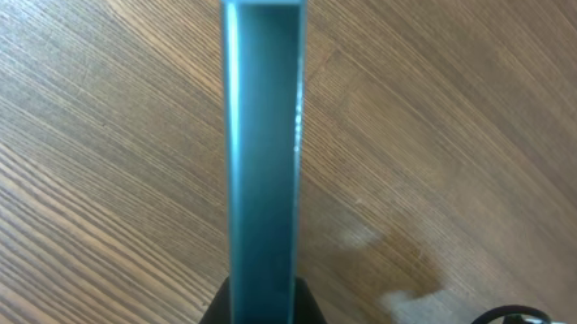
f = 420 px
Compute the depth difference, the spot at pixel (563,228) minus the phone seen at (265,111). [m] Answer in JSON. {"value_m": 0.41}
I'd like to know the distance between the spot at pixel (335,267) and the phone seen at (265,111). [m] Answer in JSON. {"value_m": 0.35}
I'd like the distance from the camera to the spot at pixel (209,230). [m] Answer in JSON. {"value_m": 0.35}
